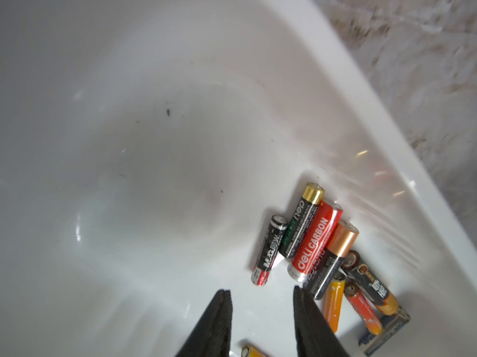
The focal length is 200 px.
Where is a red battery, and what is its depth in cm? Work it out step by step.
Pixel: (329, 212)
Opposite edges: (295, 279), (334, 202)
Size in pixels = √((334 - 295)² + (279 - 202)²) = 86 px
Real size ≈ 5.1 cm
Depth = focal length × real size / size in pixels = 200 × 5.1 / 86 = 11.9 cm
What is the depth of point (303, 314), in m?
0.075
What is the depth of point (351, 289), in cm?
13.6
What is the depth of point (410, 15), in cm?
9.5
